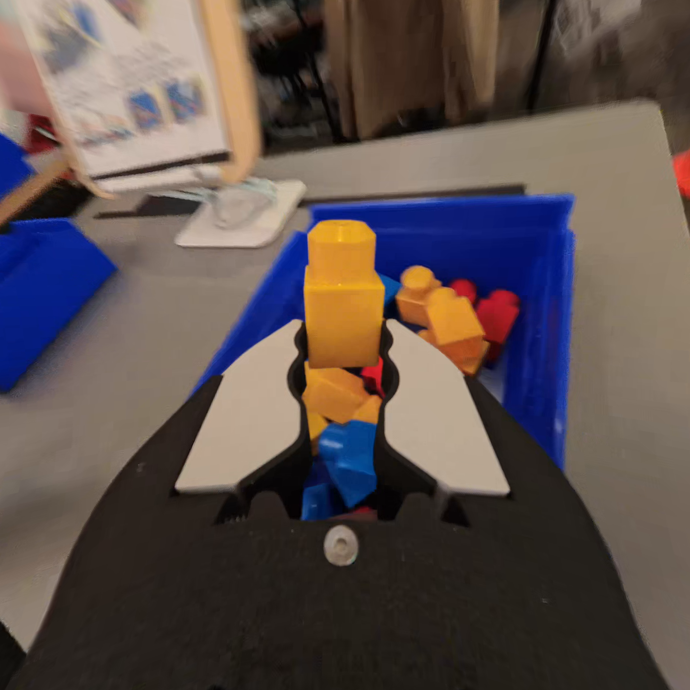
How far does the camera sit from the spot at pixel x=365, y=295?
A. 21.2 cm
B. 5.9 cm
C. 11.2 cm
C
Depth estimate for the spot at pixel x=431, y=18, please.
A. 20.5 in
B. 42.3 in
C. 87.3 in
B
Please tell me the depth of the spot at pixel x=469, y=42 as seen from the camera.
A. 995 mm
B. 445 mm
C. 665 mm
A
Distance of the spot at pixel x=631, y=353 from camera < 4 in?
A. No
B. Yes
A
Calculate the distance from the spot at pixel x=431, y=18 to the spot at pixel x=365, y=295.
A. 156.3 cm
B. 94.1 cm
A
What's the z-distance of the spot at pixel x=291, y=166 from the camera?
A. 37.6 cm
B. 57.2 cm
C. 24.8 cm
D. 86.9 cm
B
